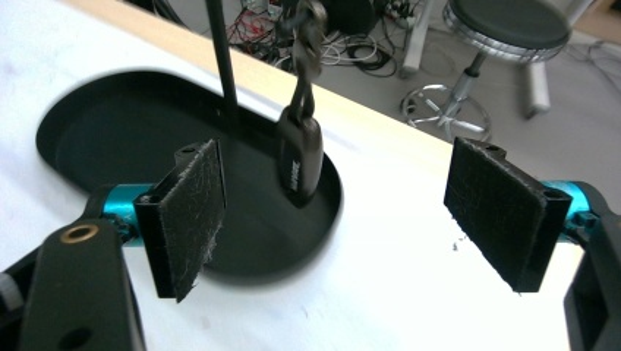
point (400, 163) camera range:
342 millimetres
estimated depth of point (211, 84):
388 millimetres
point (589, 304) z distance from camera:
62 millimetres
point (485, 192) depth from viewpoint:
83 millimetres
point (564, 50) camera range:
1761 millimetres
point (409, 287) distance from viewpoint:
264 millimetres
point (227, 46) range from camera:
260 millimetres
